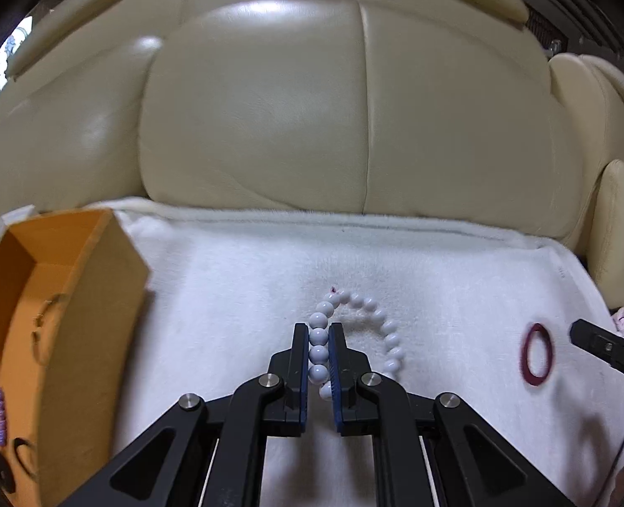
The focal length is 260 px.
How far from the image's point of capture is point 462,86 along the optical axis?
0.18 meters

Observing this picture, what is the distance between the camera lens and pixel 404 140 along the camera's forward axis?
0.20 m

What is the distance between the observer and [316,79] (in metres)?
0.18

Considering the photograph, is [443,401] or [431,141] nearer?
[443,401]

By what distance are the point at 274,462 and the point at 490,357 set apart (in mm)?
156

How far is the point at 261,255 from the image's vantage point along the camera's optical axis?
0.19 meters

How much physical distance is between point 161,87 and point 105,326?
25.0 cm

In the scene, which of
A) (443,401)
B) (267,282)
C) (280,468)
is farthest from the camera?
(267,282)

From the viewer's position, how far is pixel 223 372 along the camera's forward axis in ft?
0.42

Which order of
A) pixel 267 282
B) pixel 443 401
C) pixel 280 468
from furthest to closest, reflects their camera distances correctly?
1. pixel 267 282
2. pixel 280 468
3. pixel 443 401

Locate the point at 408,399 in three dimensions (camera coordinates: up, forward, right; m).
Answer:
(-0.047, 0.069, 0.031)

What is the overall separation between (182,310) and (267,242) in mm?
85

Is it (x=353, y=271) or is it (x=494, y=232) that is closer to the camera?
(x=353, y=271)

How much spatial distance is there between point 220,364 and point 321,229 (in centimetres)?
13.4

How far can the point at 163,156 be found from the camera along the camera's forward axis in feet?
0.71

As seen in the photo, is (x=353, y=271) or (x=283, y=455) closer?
(x=283, y=455)

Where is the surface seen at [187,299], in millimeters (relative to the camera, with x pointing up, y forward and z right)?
(-31, 158, -85)

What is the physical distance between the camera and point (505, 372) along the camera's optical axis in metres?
0.13

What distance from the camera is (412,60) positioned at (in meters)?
0.18

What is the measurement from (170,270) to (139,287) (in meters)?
0.04

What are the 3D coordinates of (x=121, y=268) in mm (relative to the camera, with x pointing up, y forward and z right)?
(-7, 121, -113)

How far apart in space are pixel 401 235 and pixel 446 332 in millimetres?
97

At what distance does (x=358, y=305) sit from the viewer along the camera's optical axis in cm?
15.4
